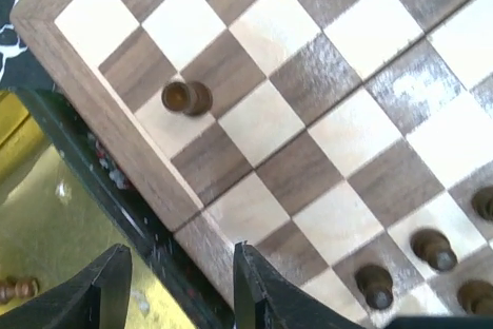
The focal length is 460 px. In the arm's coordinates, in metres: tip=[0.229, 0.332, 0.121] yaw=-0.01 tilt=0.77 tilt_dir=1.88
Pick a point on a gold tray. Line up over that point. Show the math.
Gold tray: at (5, 204)
Spot straight below the gripper: (230, 213)
Gap right in the picture ≈ -0.146 m
Gap up in the picture ≈ -0.004 m
Picture right, in the arm's axes = (cos(yaw), sin(yaw)) = (cos(-0.01), sin(-0.01)) = (1.000, -0.010)
Picture up, in the arm's axes = (-sin(yaw), cos(yaw)) = (0.010, 1.000)
Move = gap right × picture right + gap up × picture up = -0.146 × (1.000, -0.010) + (-0.004) × (0.010, 1.000) = (-0.146, -0.003) m
New position = tip + move = (0.229, 0.332) + (-0.146, -0.003) = (0.083, 0.329) m
Distance to move = √((-0.146)² + (-0.003)²) = 0.146 m
Lined up before the move (within 0.02 m)? 0.146 ≥ 0.02, so no
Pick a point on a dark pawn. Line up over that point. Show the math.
Dark pawn: at (430, 244)
Spot straight below the gripper: (230, 213)
Gap right in the picture ≈ 0.088 m
Gap up in the picture ≈ -0.007 m
Picture right, in the arm's axes = (cos(yaw), sin(yaw)) = (cos(-0.01), sin(-0.01)) = (1.000, -0.010)
Picture up, in the arm's axes = (-sin(yaw), cos(yaw)) = (0.010, 1.000)
Move = gap right × picture right + gap up × picture up = 0.088 × (1.000, -0.010) + (-0.007) × (0.010, 1.000) = (0.088, -0.008) m
New position = tip + move = (0.229, 0.332) + (0.088, -0.008) = (0.317, 0.324) m
Distance to move = √(0.088² + (-0.008)²) = 0.088 m
Lined up before the move (within 0.02 m)? 0.088 ≥ 0.02, so no
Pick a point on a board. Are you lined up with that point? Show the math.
Board: at (424, 70)
Spot straight below the gripper: (230, 213)
Gap right in the picture ≈ 0.083 m
Gap up in the picture ≈ 0.065 m
Picture right, in the arm's axes = (cos(yaw), sin(yaw)) = (cos(-0.01), sin(-0.01)) = (1.000, -0.010)
Picture up, in the arm's axes = (-sin(yaw), cos(yaw)) = (0.010, 1.000)
Move = gap right × picture right + gap up × picture up = 0.083 × (1.000, -0.010) + 0.065 × (0.010, 1.000) = (0.084, 0.064) m
New position = tip + move = (0.229, 0.332) + (0.084, 0.064) = (0.313, 0.396) m
Distance to move = √(0.084² + 0.064²) = 0.106 m
Lined up (within 0.02 m)? 0.106 ≥ 0.02, so no
